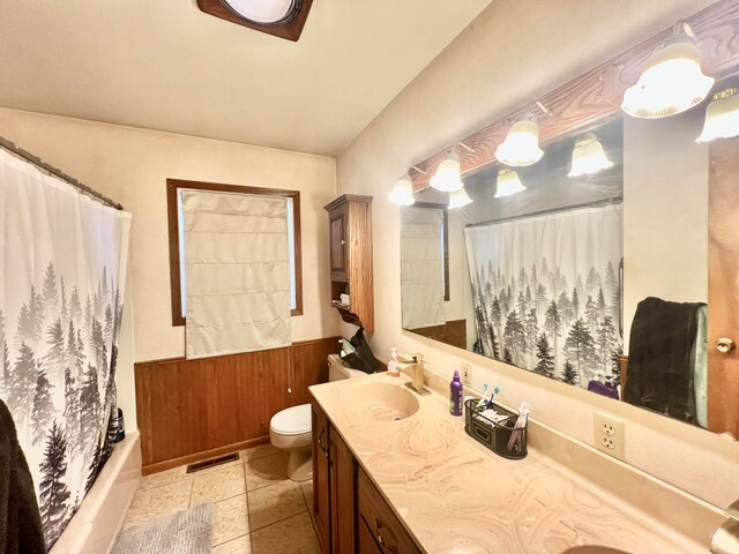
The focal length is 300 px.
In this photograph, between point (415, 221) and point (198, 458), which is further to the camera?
point (198, 458)

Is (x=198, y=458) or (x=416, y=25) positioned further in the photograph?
(x=198, y=458)

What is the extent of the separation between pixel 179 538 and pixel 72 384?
1.03 m

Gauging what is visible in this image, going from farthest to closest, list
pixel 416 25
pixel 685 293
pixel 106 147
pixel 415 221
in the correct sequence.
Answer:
pixel 106 147, pixel 415 221, pixel 416 25, pixel 685 293

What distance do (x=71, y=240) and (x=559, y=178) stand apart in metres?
1.96

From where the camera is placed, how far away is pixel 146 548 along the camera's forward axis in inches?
60.6

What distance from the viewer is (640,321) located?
749 mm

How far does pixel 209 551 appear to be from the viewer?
4.99 ft

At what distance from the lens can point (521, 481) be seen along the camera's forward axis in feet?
2.76

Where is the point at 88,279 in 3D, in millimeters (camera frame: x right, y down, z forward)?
(-1375, 14, 1443)

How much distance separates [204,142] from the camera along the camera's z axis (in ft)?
7.35

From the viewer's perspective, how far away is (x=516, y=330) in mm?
1077

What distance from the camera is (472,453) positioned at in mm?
974

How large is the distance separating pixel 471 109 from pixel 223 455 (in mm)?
2826

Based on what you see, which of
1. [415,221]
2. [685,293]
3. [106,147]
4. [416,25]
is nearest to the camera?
[685,293]

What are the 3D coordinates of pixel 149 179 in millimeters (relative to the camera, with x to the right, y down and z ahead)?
(-1564, -694, 2100)

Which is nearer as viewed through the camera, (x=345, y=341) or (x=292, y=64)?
(x=292, y=64)

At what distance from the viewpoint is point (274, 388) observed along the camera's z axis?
8.10 ft

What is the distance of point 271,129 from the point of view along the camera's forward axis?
6.97 feet

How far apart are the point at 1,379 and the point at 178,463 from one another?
1.67 m

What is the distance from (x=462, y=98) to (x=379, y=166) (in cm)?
75

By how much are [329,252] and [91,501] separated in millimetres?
1964

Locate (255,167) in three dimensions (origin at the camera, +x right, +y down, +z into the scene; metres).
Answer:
(-0.92, -0.89, 2.40)
